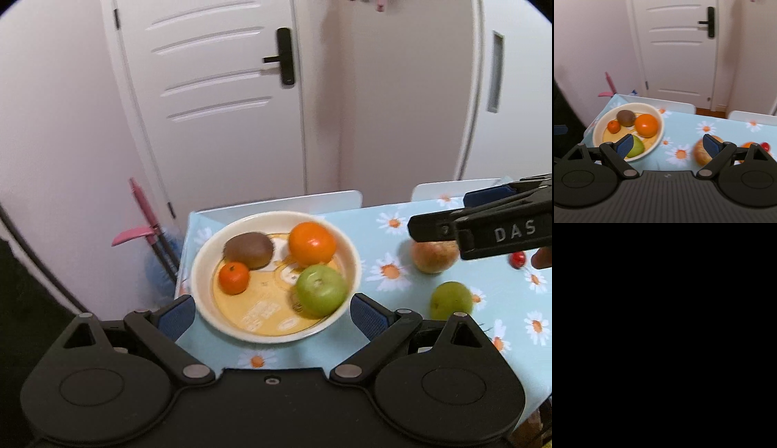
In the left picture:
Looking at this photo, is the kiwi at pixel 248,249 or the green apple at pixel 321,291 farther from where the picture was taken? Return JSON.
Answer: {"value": "kiwi"}
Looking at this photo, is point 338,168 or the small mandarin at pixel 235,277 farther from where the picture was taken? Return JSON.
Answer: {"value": "point 338,168"}
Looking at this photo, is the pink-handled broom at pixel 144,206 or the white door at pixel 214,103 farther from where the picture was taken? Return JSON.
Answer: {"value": "white door"}
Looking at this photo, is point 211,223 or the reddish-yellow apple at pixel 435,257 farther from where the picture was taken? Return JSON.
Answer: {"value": "point 211,223"}
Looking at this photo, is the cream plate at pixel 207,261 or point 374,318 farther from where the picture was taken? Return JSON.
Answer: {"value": "cream plate at pixel 207,261"}
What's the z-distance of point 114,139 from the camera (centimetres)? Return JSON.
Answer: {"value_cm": 88}
